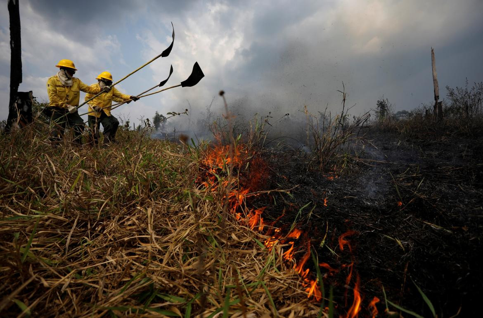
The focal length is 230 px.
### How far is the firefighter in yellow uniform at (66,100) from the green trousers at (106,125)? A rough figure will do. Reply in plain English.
Around 0.7 m.

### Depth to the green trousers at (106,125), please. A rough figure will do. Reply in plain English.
4.4 m or so.

